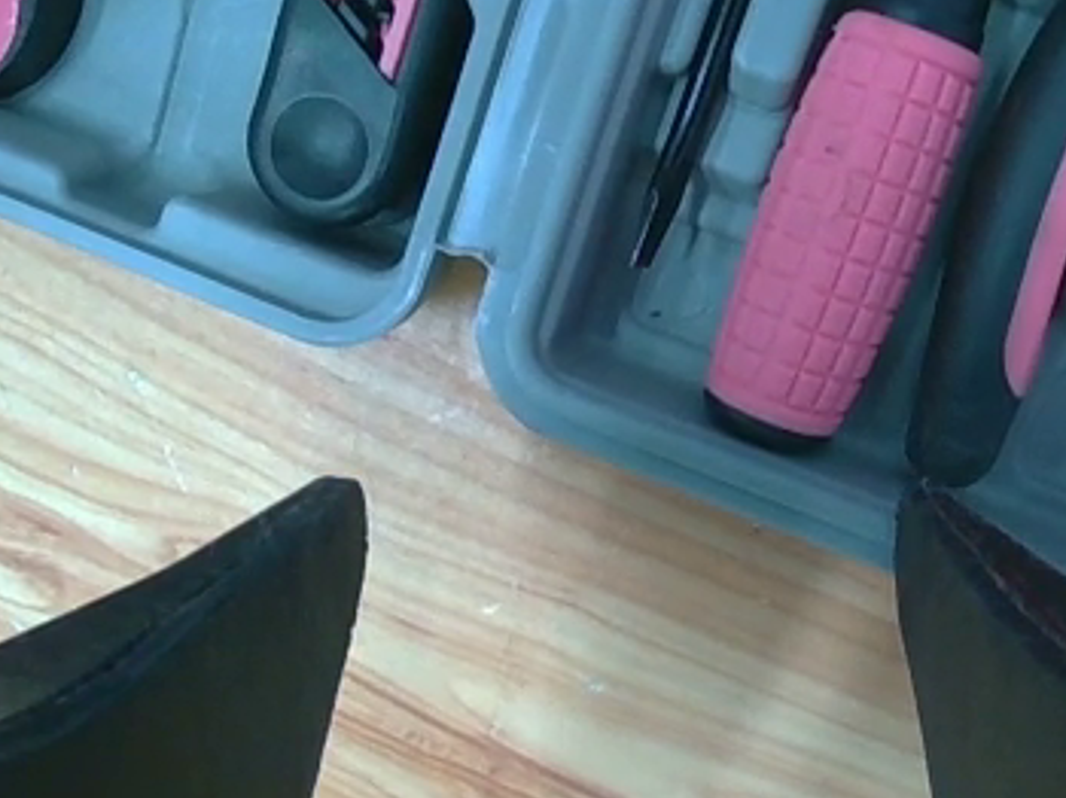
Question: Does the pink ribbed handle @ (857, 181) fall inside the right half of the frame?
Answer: Yes

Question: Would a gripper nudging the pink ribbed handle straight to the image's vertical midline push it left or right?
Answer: Left

